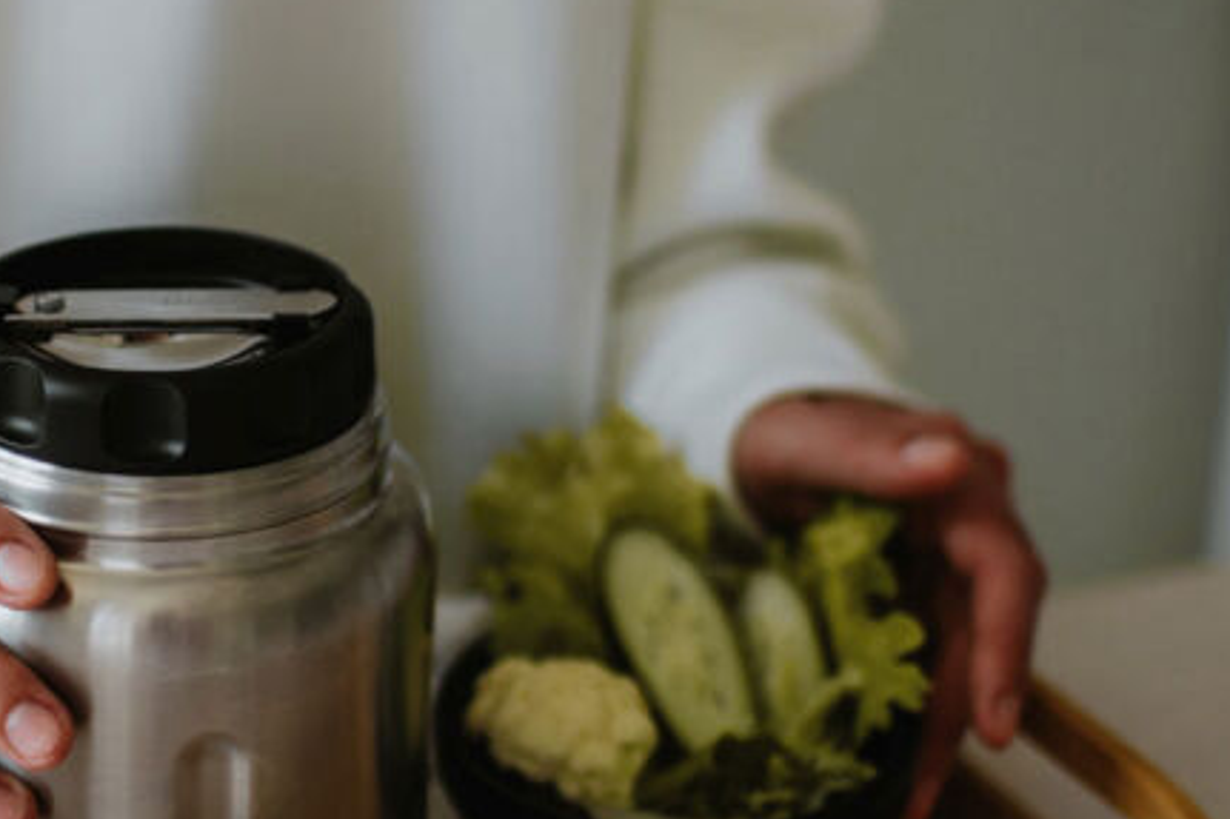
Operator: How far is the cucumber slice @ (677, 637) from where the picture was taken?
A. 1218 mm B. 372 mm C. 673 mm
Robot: C.
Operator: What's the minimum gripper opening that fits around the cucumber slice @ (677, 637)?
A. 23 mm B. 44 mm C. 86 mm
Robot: A.
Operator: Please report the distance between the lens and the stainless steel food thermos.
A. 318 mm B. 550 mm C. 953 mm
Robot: B.
